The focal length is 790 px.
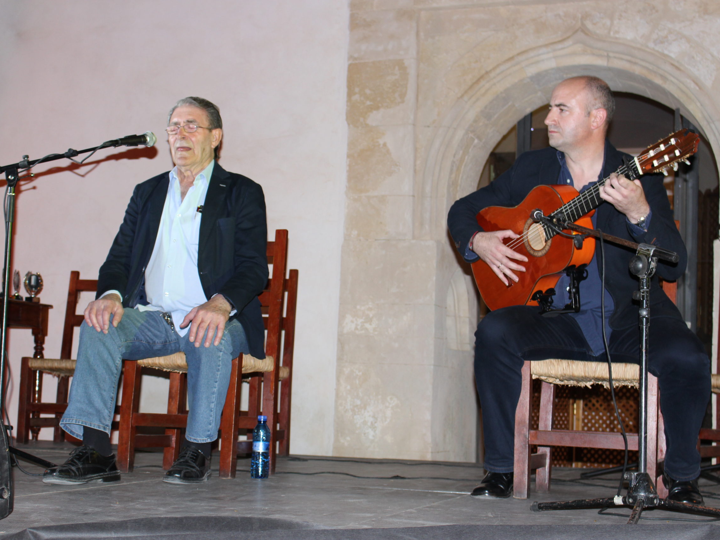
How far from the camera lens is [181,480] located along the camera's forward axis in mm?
2535

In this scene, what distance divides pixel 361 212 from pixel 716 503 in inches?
99.1

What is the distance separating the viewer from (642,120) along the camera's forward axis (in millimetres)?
6819

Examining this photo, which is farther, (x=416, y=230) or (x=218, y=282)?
(x=416, y=230)

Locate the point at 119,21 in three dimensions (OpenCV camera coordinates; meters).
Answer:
(-1.53, -1.58, 5.04)

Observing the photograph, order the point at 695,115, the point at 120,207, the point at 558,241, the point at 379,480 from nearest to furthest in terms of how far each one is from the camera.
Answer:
the point at 558,241 < the point at 379,480 < the point at 695,115 < the point at 120,207

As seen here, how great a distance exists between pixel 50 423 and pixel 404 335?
6.78ft

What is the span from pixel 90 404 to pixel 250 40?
2877 millimetres

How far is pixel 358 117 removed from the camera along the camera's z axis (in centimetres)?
449

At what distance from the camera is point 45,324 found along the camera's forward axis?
478 cm

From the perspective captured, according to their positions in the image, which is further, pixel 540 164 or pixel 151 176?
pixel 151 176

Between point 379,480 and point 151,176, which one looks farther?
point 151,176

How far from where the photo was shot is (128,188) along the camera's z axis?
4.85 m

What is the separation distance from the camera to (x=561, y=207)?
2447mm

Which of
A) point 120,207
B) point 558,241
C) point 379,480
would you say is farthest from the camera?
point 120,207

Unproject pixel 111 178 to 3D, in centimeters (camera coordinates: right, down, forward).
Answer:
(-154, -57, 490)

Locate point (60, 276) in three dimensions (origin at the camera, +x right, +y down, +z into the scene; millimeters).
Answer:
(-1851, 37, 4906)

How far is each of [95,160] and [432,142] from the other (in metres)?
2.13

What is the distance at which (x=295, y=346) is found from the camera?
450cm

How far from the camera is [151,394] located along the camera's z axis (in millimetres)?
4708

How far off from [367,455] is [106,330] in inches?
78.6

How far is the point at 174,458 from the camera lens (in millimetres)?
3082

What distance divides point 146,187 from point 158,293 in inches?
18.9
